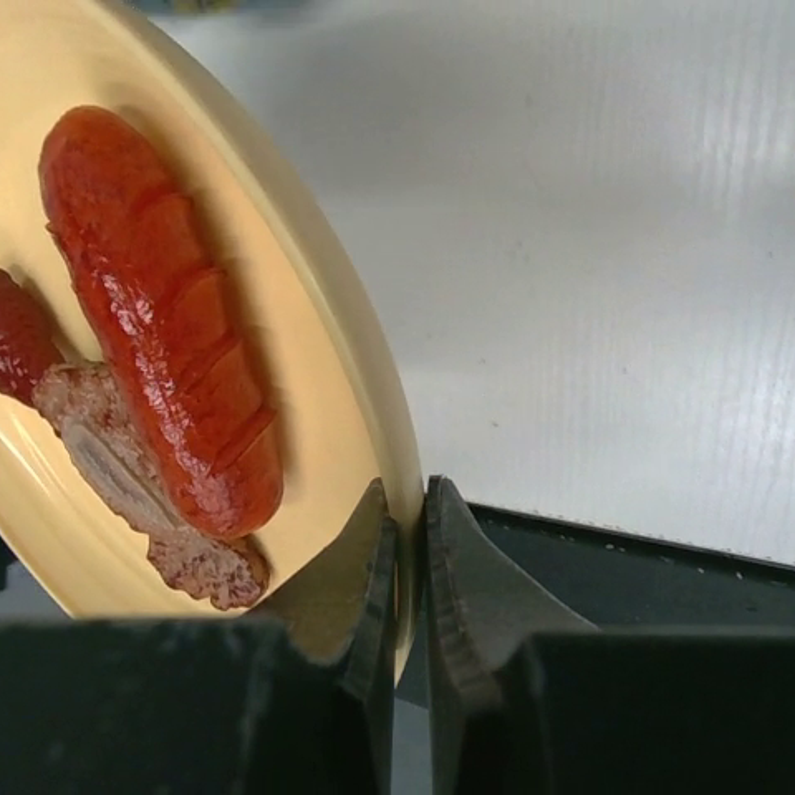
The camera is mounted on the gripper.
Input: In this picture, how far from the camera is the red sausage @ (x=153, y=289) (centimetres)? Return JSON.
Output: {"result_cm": 13.6}
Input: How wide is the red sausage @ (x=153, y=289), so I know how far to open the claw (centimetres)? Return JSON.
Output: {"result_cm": 2.8}
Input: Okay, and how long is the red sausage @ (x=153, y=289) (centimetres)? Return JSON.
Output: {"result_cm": 9.2}
